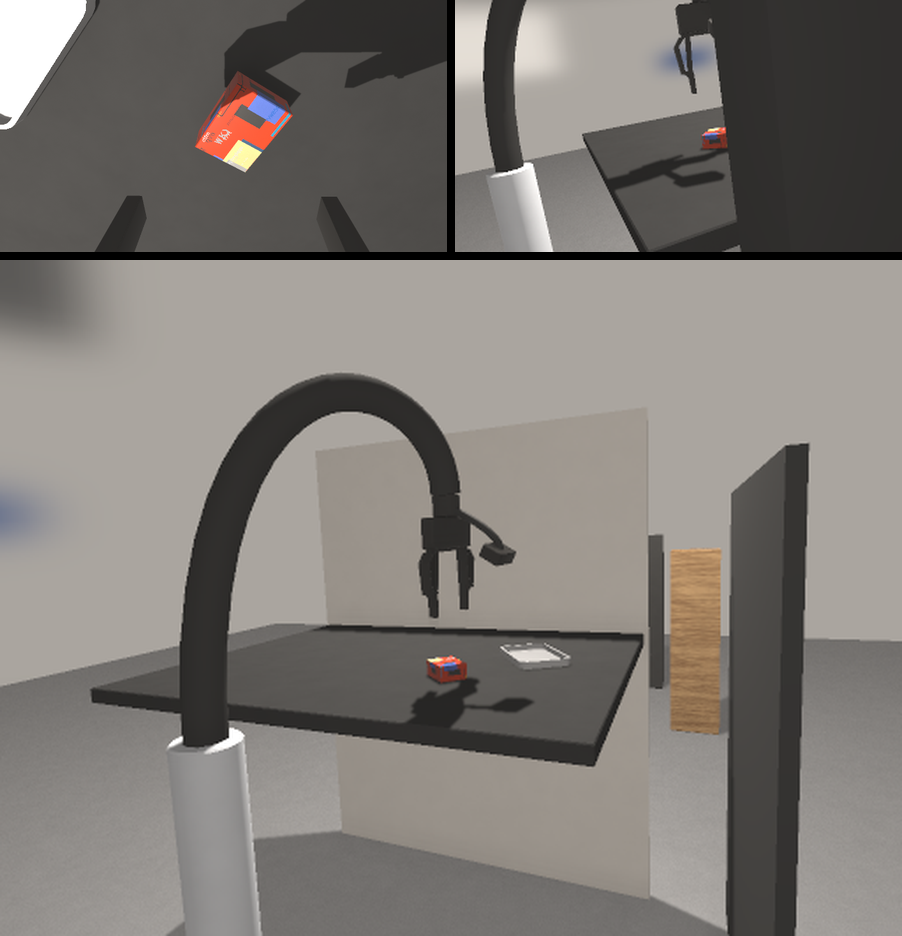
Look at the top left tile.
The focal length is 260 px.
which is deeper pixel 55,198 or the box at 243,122 That's pixel 55,198.
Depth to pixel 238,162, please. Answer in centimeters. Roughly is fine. Maybe 23 centimeters.
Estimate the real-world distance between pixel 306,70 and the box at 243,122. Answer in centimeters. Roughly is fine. Roughly 7 centimeters.
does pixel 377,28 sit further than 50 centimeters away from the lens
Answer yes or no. no
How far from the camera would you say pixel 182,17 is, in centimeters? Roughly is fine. About 20 centimeters.
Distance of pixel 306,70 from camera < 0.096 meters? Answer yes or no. no
